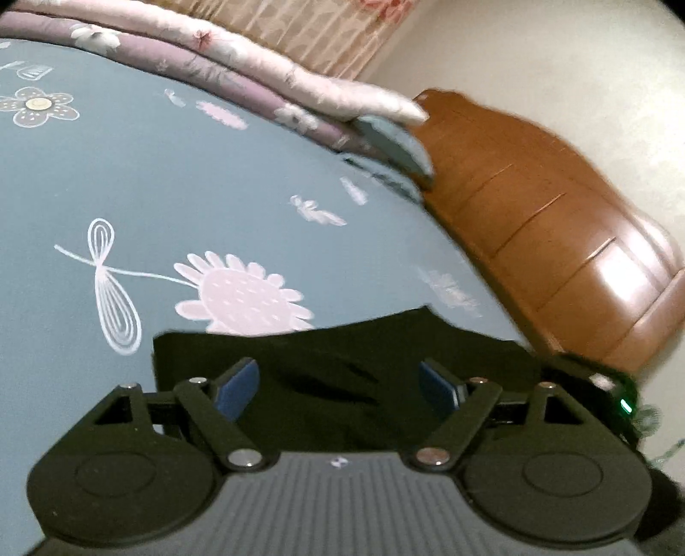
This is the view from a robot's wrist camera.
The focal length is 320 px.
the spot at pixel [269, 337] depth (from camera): 0.25 m.
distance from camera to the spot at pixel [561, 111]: 1.01 m.
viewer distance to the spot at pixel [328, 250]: 0.48 m.
